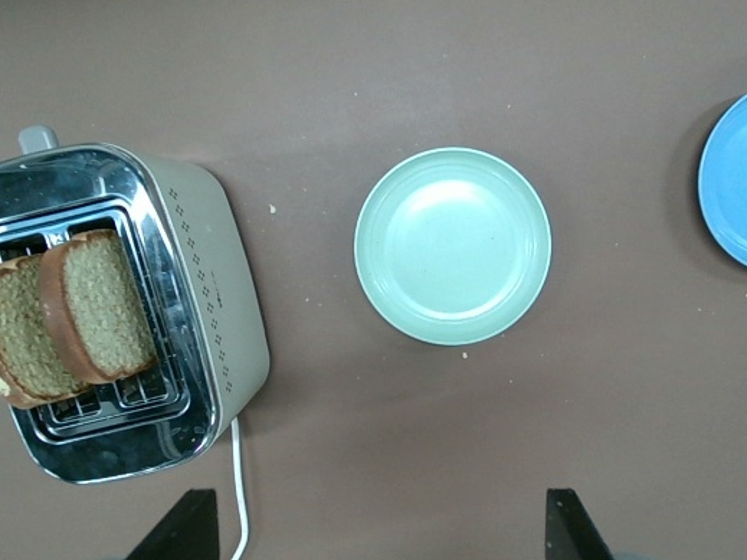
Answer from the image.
(1) What's the lateral misalignment of the toaster @ (150, 421) relative to the jaws?
Solution: 19.2 cm left, roughly.
(2) What forward distance along the gripper's pointing direction separates the fingertips from the gripped bread slice @ (95, 323)?
Solution: 21.7 cm forward.
(3) Compute the distance from the fingertips to the mint-green plate @ (454, 236).
Solution: That's about 43.3 cm.
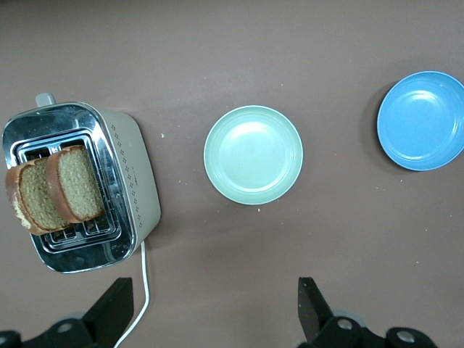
(4) What's the lateral misalignment of the gripped bread slice @ (71, 181) relative to the jaws?
Solution: 21.1 cm left, roughly.
(5) What forward distance along the gripper's pointing direction separates the fingertips from the mint-green plate @ (254, 148)?
Solution: 42.3 cm forward.
(6) Compute the distance from the fingertips to the toaster @ (100, 242).
Solution: That's about 31.8 cm.
